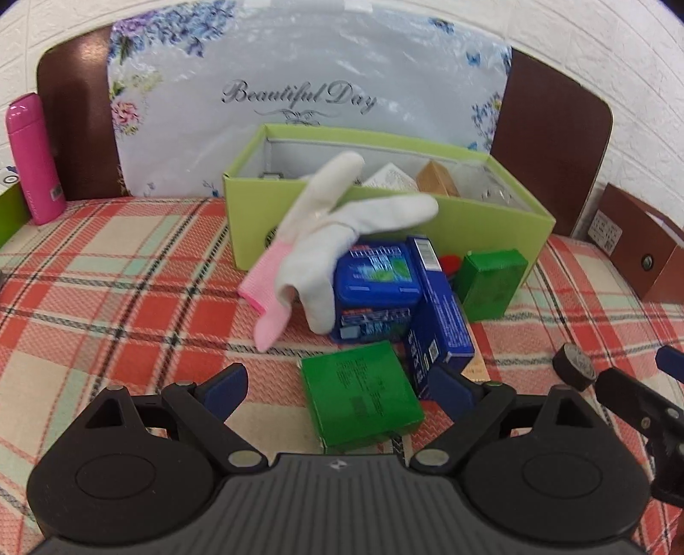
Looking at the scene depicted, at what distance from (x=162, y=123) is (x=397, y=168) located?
11.27 inches

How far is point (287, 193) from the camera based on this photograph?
0.213m

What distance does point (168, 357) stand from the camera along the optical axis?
0.196 m

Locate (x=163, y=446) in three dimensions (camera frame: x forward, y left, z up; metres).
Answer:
(0.059, 0.040, -0.036)

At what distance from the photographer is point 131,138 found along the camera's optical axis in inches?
12.12

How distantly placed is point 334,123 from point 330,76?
57 millimetres

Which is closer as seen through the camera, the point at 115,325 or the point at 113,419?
the point at 113,419

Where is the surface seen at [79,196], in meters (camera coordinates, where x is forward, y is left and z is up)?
(0.354, 0.399, 0.143)

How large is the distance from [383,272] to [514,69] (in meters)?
0.319

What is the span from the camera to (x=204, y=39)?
0.795ft

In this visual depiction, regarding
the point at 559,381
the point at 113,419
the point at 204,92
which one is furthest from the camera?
the point at 204,92

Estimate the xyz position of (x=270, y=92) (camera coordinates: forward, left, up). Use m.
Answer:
(0.295, 0.074, 0.216)

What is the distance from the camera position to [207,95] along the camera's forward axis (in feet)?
0.946

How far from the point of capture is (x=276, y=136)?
12.87 inches

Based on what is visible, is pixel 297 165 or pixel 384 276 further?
pixel 297 165

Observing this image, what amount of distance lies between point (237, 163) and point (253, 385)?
0.546 ft

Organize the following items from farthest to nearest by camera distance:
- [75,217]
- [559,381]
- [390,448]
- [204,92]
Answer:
[75,217] > [204,92] > [559,381] > [390,448]

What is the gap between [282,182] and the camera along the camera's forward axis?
20.7 centimetres

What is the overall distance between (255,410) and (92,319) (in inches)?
6.36

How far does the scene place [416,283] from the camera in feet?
0.642

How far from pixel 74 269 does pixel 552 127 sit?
1.944 feet

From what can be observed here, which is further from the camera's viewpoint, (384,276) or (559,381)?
(559,381)

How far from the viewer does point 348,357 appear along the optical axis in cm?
19.2
